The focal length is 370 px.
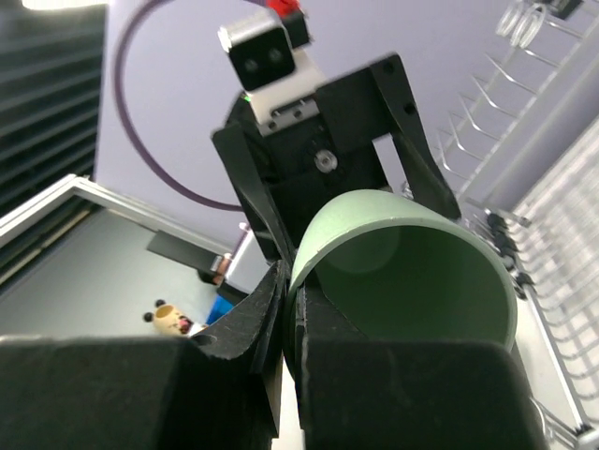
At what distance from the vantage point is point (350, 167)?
0.275 m

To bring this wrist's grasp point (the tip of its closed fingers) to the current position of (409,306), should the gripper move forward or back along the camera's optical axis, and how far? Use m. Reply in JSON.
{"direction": "forward", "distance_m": 0.023}

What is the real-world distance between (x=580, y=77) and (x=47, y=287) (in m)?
3.978

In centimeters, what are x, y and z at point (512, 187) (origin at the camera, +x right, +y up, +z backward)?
(37.2, 6.5, -66.0)

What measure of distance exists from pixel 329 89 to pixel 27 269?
408.0 centimetres

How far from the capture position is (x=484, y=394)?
0.099 ft

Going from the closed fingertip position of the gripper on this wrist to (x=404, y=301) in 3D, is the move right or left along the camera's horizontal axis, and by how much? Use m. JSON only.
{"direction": "right", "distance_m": 0.052}

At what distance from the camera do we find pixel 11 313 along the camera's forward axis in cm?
309.9

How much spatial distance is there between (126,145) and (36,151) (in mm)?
2674

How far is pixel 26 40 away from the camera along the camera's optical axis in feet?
7.444

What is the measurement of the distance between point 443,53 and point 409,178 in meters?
0.484

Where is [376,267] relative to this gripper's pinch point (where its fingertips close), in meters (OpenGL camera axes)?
(0.044, -0.006, -0.053)

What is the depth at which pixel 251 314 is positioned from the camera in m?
0.089

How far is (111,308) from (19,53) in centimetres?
206.2

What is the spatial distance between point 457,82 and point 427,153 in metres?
0.513

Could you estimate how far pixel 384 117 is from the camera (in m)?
0.255

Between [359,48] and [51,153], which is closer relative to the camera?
[359,48]

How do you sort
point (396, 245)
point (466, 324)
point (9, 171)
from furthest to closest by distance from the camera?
point (9, 171) > point (396, 245) > point (466, 324)

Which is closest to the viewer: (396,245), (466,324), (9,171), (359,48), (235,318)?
(235,318)

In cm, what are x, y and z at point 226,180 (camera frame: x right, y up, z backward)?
(-17.8, 9.4, -81.1)

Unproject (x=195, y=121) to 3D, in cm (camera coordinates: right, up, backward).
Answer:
(-22.8, 20.7, -74.9)

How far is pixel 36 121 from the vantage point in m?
2.666

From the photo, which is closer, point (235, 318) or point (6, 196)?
point (235, 318)

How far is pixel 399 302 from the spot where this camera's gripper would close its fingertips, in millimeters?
61

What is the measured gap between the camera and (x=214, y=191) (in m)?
0.834

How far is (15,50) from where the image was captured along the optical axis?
2234mm

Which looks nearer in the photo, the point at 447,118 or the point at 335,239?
the point at 335,239
